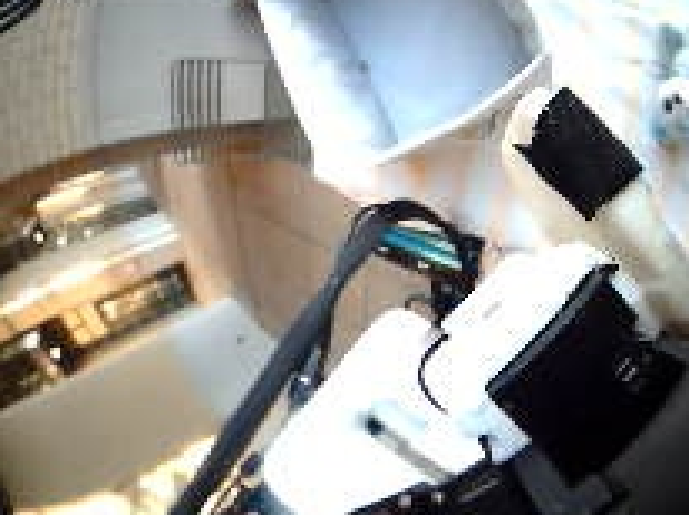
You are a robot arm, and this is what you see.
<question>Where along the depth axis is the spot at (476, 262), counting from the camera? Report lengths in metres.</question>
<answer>0.417</answer>
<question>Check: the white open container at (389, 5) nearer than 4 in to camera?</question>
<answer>No</answer>
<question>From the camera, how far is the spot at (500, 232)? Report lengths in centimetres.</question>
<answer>30.9</answer>
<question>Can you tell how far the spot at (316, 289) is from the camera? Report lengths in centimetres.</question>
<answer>227.6</answer>
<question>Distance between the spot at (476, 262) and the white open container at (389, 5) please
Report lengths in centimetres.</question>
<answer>44.6</answer>
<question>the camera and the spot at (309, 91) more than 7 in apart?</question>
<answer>Yes</answer>
